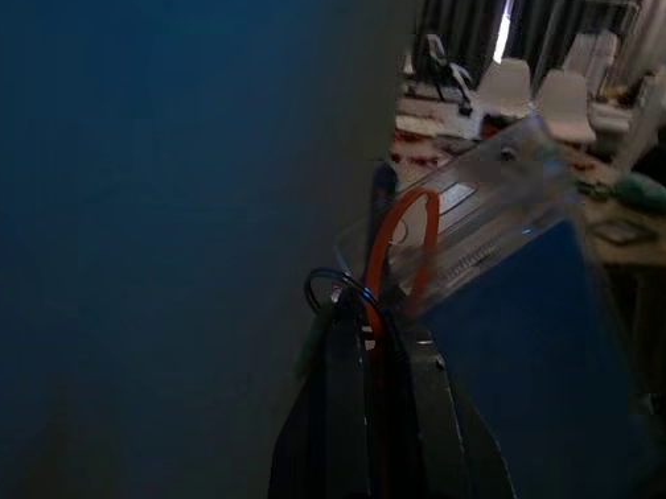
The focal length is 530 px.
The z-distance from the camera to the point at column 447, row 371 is 0.085 m.
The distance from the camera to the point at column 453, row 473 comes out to 0.069 m.
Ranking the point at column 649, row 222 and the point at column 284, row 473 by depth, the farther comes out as the point at column 649, row 222.
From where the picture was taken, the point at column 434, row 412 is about 0.077 m away.
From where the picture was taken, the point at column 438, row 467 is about 0.069 m away.
